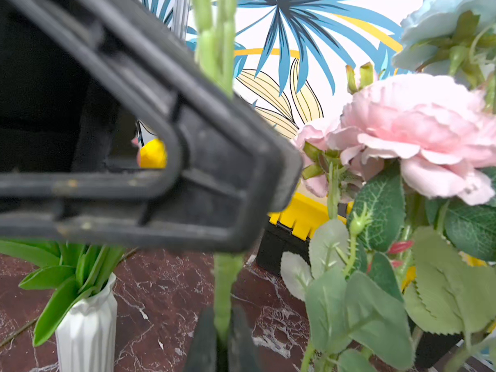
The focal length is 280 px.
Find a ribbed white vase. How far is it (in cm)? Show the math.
Position in the image: (85, 331)
Endpoints: (56, 340), (114, 343)
Size in the image = sqrt((114 - 56)^2 + (343 - 340)^2) = 58 px
Actual size ≈ 6.0 cm
Depth = focal length * actual size / size in the image = 280 * 6.0 / 58 = 29.0 cm
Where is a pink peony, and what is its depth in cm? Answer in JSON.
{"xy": [416, 119], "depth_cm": 12.7}
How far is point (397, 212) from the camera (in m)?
0.139
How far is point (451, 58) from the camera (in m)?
0.174
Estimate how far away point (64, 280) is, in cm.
21.4
